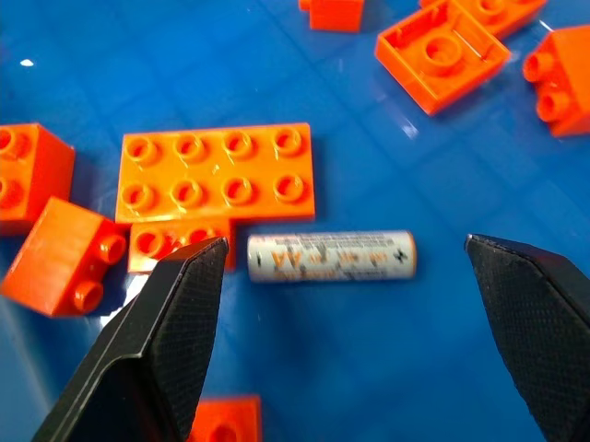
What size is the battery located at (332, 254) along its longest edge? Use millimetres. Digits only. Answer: 50
